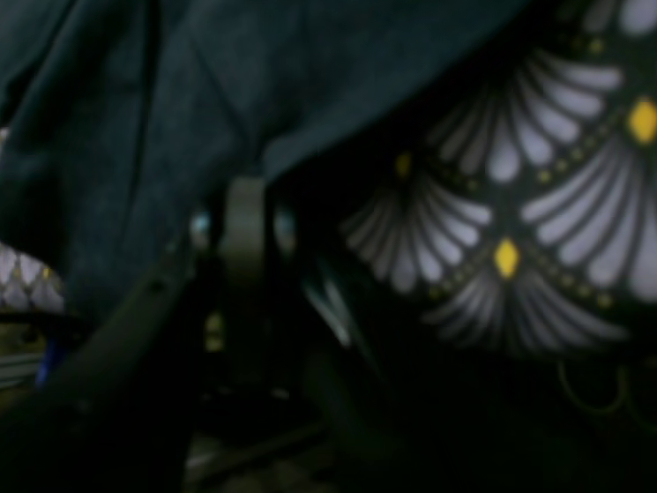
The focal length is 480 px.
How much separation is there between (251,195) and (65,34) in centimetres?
11.2

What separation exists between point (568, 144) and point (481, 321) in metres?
0.033

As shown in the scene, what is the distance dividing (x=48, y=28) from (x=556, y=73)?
198 mm

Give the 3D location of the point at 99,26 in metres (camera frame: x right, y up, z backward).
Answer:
(-0.078, 0.075, -0.155)

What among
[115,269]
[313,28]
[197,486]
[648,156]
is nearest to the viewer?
[648,156]

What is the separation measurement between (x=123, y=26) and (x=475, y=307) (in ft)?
0.461

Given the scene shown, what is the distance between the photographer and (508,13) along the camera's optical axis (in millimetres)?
88

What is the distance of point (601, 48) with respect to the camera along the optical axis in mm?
82

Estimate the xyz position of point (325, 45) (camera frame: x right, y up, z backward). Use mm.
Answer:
(-1, 46, -112)

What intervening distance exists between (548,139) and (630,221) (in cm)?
1.8

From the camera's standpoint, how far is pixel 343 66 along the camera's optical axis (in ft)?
0.360

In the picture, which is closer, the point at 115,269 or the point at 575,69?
the point at 575,69

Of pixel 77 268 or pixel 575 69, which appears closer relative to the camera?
pixel 575 69

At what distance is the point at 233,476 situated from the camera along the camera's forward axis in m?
0.286

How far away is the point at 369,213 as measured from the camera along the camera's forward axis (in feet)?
0.341

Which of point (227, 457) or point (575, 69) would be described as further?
point (227, 457)

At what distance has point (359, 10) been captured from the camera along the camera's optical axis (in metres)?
0.107

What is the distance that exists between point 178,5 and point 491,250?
0.119 metres

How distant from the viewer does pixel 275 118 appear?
0.118 meters

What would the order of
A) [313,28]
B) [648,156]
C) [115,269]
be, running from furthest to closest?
[115,269] → [313,28] → [648,156]

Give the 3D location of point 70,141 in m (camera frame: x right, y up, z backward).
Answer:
(-0.097, 0.039, -0.170)

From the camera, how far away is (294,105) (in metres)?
0.116

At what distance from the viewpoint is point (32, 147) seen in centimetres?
17.3
